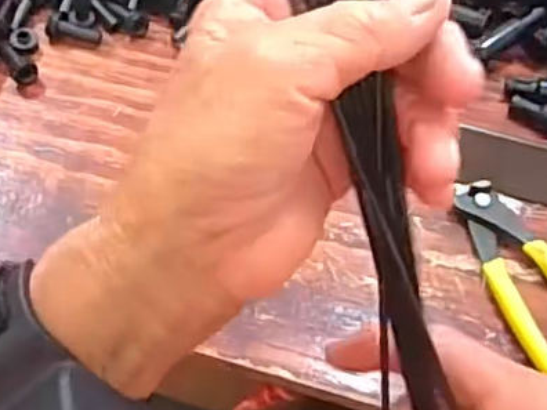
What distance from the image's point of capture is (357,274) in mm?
498

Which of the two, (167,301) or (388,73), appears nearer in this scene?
(167,301)

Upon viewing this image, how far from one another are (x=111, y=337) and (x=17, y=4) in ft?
1.325

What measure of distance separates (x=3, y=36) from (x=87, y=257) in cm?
37.5

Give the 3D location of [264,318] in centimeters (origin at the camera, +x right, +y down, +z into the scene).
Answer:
(-0.6, 6.6, 47.6)

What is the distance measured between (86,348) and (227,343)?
0.226m

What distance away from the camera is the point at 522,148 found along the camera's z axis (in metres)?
0.534

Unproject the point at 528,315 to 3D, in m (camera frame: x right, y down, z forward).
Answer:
(0.145, 0.063, 0.474)

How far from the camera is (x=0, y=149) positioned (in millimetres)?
530

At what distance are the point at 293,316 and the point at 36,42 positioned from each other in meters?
0.265

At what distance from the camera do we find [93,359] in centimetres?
24.3

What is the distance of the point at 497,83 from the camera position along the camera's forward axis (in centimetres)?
58.2

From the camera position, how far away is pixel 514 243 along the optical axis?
1.666 ft

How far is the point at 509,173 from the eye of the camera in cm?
53.6

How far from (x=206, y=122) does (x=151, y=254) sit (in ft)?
0.133

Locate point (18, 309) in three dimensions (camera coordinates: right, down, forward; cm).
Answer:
(-7.6, 3.1, 24.1)

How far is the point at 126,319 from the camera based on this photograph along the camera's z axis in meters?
0.241

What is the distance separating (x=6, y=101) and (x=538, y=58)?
369 millimetres

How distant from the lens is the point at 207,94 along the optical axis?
22.7 cm
